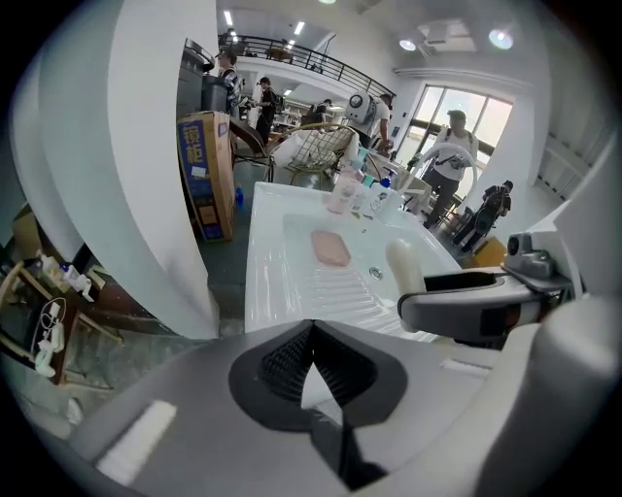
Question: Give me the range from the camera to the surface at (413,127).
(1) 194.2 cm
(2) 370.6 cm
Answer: 2

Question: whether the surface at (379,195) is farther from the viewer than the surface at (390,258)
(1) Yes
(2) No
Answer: 1

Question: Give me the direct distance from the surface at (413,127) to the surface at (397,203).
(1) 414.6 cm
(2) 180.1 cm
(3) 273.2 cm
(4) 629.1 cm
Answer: 4

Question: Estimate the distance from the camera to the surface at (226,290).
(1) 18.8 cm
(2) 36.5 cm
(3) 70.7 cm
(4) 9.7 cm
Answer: 3

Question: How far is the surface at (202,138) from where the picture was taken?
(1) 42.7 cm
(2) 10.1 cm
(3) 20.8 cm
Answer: 1

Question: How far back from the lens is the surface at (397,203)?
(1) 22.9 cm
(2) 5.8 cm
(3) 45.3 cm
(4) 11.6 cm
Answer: 3

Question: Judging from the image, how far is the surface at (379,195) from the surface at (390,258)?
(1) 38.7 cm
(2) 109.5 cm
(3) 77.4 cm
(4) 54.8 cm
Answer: 1

